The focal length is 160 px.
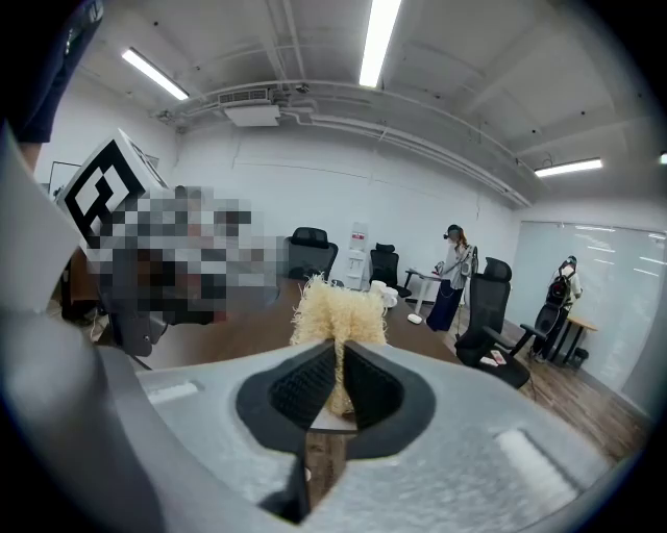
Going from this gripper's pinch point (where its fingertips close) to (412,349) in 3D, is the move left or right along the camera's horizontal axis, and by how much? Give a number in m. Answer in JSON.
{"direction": "right", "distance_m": 0.275}

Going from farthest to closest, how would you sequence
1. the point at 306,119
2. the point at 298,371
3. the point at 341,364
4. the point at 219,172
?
the point at 219,172 > the point at 306,119 > the point at 341,364 > the point at 298,371

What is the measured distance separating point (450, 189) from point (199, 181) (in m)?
5.665

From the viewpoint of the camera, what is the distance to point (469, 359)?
88.1cm

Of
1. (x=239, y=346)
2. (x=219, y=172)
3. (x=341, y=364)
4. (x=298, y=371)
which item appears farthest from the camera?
(x=219, y=172)

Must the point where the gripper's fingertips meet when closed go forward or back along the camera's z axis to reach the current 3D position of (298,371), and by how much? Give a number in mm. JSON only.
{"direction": "back", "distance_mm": 39}

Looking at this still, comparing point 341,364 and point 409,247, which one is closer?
point 341,364

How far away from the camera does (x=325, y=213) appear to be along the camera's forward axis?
2898 mm

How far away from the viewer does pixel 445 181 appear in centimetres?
291.6

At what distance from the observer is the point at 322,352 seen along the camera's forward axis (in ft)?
0.290

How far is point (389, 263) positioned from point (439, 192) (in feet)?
6.612

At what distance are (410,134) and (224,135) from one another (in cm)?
385.0

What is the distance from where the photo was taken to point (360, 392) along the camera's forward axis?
0.280 feet

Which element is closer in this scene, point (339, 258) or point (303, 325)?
point (303, 325)

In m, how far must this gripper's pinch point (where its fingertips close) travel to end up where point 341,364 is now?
0.024

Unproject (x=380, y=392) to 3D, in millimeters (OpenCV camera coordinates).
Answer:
(23, 68, 67)

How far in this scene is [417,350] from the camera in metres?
0.487

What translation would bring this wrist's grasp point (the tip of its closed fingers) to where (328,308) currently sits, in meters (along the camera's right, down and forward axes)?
(0.001, -0.018, 0.009)

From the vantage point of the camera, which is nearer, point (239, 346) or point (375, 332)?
point (375, 332)

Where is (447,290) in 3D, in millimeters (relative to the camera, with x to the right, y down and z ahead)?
(1729, 456, 2154)

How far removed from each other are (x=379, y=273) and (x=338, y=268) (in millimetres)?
739

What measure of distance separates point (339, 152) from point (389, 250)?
2148 mm

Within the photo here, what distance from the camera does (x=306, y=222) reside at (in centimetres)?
290.0

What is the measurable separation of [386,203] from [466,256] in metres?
1.723

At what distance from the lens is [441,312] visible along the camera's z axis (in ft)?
7.246

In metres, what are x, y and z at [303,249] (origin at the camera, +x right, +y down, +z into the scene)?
(-0.326, -0.125, 1.559)

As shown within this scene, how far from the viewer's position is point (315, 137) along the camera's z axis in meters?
2.663
